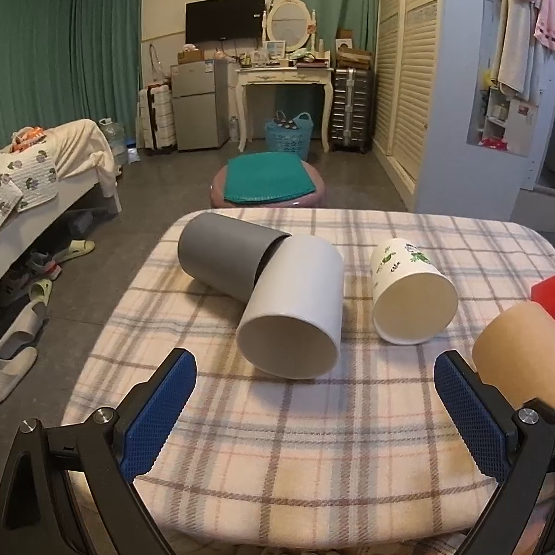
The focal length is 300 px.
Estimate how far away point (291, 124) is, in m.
1.92
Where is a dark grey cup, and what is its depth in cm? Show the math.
Location: (222, 254)
Endpoints: (209, 286), (242, 220)
Apparent size = √((242 − 209)² + (286 − 220)²) = 74 px
Physical size ≈ 6.7 cm
Depth = focal length × physical size / apparent size = 300 × 6.7 / 74 = 27.2 cm
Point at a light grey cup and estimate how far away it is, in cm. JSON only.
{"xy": [296, 305], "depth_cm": 18.6}
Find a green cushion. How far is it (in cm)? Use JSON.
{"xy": [265, 182], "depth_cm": 62.2}
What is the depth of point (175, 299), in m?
0.28
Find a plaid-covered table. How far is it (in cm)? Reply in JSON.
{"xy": [304, 442], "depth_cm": 17.8}
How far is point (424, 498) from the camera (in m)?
0.14
